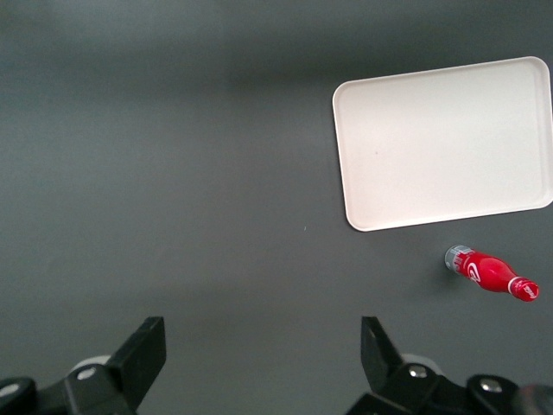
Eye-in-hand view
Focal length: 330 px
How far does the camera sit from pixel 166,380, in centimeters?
63.1 cm

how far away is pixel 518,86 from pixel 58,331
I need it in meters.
0.957 m

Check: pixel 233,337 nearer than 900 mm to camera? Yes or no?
Yes

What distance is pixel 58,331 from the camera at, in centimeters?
62.6 cm

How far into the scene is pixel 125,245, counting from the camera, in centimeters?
61.2 cm

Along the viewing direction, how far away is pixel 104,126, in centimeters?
59.7 cm

